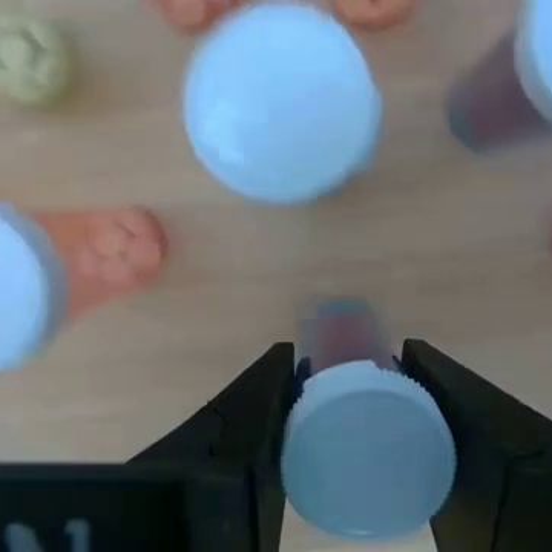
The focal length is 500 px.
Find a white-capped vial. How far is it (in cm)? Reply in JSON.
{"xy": [368, 445], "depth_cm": 7.3}
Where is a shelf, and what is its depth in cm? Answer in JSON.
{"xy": [232, 276], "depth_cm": 12.9}
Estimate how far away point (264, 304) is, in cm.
13.0
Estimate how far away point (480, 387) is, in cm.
8.1
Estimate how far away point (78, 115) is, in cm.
12.6
